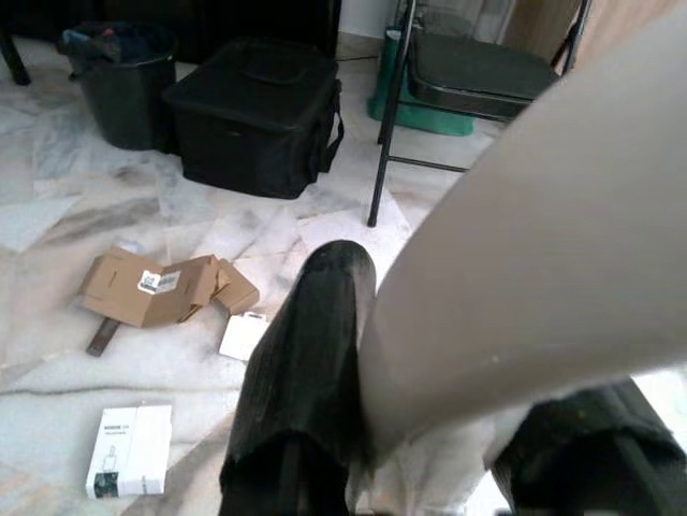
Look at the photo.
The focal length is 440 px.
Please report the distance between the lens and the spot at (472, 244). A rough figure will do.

~63 mm.

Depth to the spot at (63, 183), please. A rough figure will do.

~1108 mm.

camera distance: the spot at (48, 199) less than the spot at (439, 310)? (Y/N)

N.

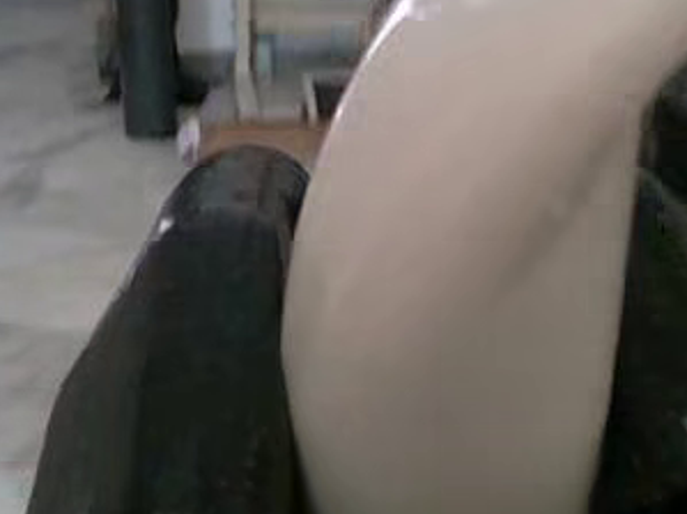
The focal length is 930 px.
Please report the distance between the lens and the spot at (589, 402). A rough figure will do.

~59 mm.

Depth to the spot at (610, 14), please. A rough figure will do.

~66 mm.

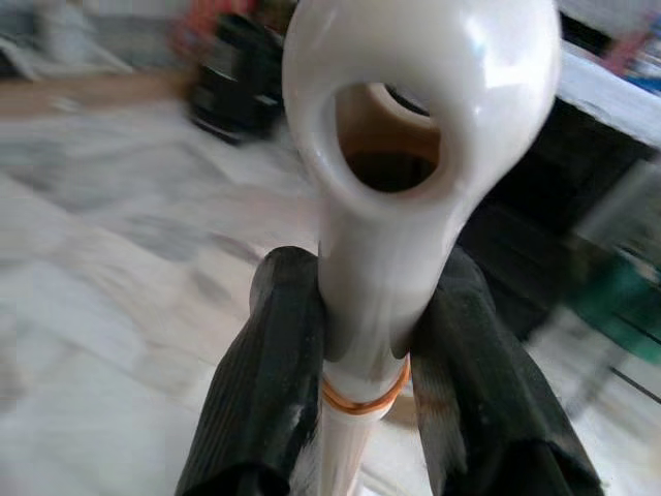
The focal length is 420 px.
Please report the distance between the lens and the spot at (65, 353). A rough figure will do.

~830 mm.

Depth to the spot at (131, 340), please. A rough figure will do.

~880 mm.

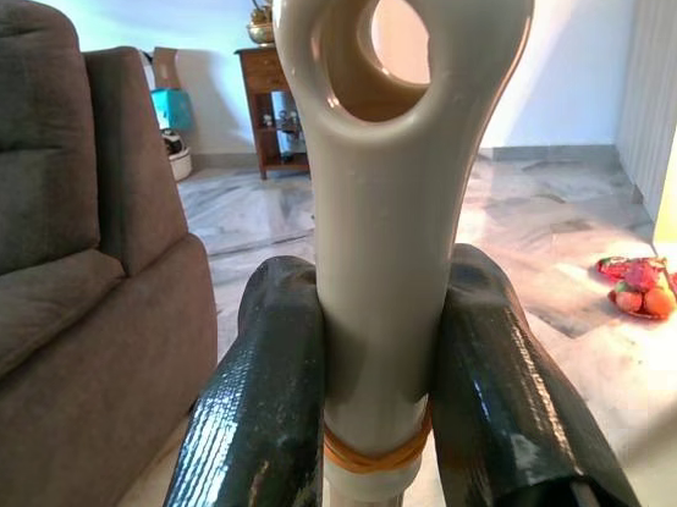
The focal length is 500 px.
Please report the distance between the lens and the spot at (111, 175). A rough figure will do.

~869 mm.

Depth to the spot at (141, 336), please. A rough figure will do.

~897 mm.

